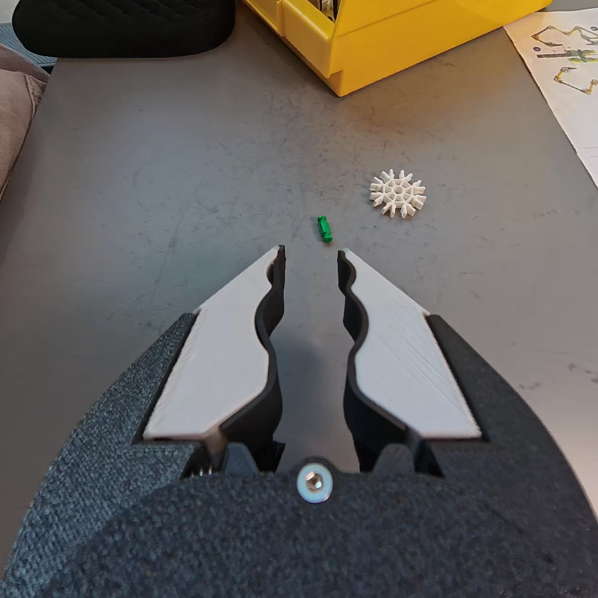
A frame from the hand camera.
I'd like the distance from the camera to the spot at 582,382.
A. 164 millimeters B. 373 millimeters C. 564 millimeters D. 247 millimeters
A. 164 millimeters
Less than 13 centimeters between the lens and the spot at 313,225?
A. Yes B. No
B. No
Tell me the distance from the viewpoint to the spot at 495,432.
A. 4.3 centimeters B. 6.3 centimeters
B. 6.3 centimeters
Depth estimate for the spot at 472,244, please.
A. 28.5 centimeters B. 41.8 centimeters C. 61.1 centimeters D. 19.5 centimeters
D. 19.5 centimeters
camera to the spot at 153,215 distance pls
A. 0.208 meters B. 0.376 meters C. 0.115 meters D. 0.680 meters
A. 0.208 meters
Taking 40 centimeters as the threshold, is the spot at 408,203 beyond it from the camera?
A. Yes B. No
B. No
